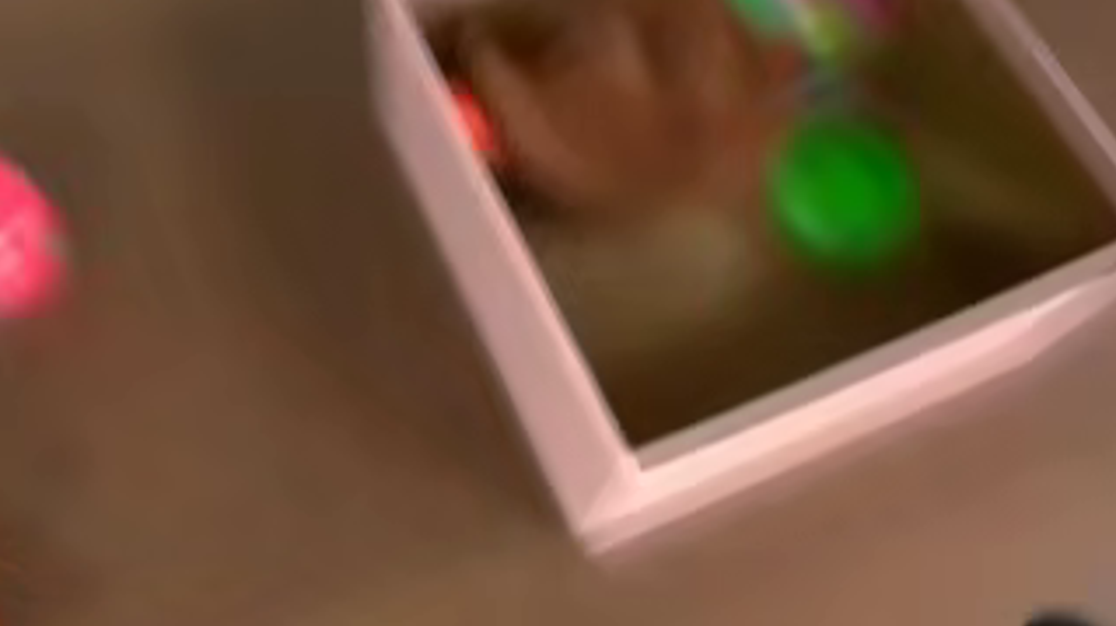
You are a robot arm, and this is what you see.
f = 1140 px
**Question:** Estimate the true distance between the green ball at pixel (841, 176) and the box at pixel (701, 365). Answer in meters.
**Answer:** 0.093 m

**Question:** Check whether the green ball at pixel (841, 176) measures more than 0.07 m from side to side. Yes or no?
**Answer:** no

